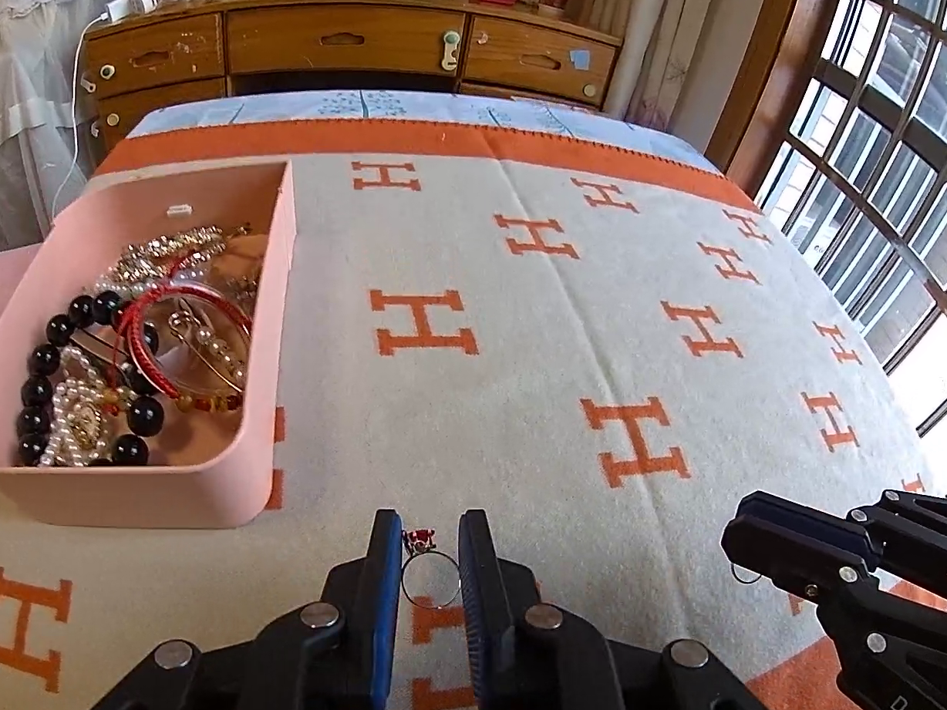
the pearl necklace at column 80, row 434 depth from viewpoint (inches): 6
